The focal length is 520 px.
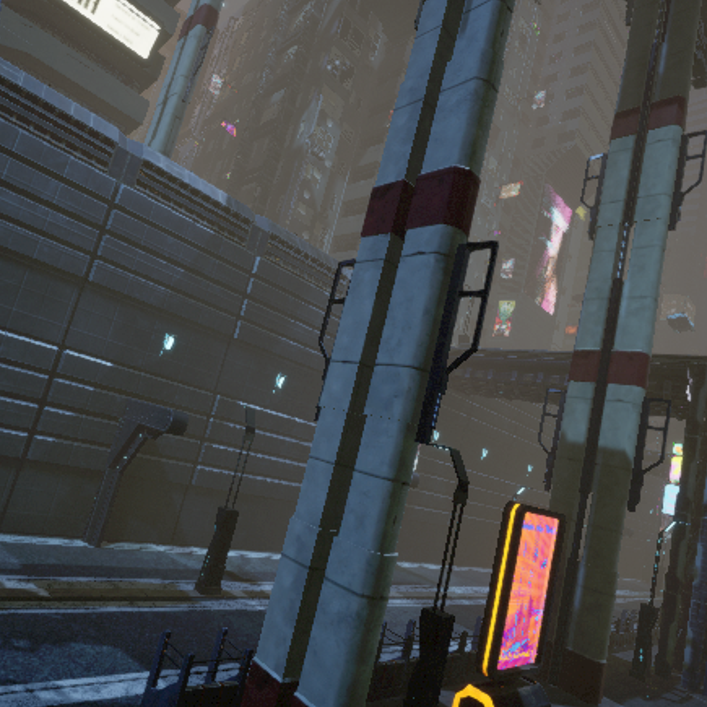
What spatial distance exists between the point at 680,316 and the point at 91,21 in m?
54.0

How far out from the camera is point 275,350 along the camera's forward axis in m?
22.2

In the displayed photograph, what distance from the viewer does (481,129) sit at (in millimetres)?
9478

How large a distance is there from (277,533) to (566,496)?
12.2 metres

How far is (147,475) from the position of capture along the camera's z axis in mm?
18274

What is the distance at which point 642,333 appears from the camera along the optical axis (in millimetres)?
16856

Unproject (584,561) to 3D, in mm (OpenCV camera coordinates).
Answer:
(6744, 6147, 16011)

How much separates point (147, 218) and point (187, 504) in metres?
10.8

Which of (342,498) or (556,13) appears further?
(556,13)

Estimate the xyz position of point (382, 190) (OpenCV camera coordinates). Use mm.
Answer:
(533, -3189, 10269)

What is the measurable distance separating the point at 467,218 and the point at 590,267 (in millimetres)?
11274

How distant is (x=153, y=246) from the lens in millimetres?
18111

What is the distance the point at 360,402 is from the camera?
30.8 ft

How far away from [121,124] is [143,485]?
22.1 metres

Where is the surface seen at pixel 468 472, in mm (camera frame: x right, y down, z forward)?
(7110, 7452, 33440)

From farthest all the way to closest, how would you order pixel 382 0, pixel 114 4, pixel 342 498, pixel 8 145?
pixel 382 0 → pixel 114 4 → pixel 8 145 → pixel 342 498

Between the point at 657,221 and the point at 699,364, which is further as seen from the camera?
the point at 699,364

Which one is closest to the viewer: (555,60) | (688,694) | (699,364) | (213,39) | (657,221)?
(657,221)

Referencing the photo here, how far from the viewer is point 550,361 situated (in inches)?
1030

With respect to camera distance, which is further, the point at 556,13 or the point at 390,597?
the point at 556,13

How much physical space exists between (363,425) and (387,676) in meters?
6.34

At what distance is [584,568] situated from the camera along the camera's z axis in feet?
52.2

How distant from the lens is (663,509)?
24.0 meters
